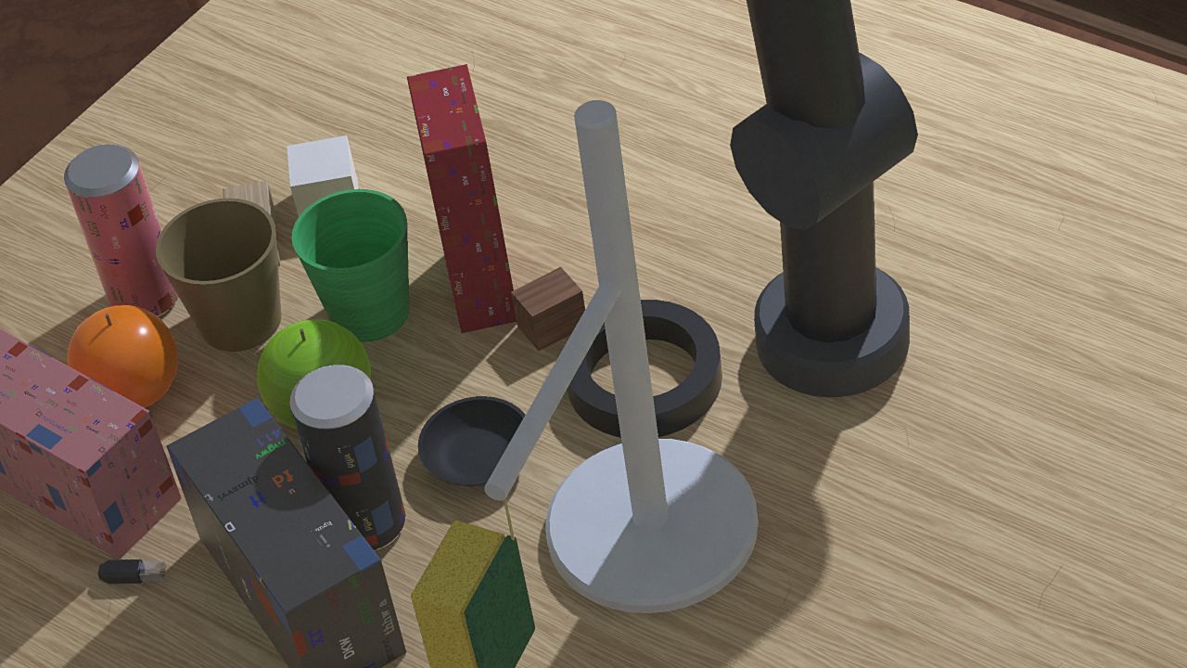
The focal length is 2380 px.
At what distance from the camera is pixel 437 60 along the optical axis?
1907 mm

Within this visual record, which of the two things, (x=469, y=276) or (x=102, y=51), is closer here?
(x=469, y=276)

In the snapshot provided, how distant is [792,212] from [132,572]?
492 millimetres

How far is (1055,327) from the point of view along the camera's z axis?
1643 mm

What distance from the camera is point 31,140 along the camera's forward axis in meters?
3.182

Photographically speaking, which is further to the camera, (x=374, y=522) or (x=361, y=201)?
(x=361, y=201)

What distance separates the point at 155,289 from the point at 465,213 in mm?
257

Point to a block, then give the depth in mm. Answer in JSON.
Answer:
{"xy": [548, 308], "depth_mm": 1656}

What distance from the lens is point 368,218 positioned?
5.572ft

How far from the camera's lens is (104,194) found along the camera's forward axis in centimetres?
164.3

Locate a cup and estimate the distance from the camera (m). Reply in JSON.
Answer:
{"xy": [221, 254], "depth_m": 1.723}

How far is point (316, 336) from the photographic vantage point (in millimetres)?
1612

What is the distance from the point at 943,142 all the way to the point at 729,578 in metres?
0.436

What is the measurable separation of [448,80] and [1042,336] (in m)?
0.445

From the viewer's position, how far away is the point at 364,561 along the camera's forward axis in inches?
56.71

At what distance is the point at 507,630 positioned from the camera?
1.339 meters

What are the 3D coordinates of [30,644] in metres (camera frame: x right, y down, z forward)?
(-0.367, 0.202, 1.548)

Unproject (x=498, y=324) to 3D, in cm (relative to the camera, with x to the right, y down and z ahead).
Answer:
(-6.8, -0.7, 169.7)

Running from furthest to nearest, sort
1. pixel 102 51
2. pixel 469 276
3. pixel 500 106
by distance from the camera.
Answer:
pixel 102 51, pixel 500 106, pixel 469 276
